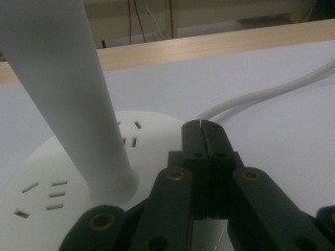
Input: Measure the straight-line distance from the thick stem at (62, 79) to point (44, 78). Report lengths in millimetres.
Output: 4 millimetres.
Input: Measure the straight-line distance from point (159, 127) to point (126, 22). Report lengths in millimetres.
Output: 1222 millimetres.
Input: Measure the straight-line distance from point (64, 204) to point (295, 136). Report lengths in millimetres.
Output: 157 millimetres.
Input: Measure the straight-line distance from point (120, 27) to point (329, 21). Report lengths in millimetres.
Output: 1075 millimetres.
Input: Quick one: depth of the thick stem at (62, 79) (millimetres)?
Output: 61 millimetres.
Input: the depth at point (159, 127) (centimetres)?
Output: 14.0 centimetres.
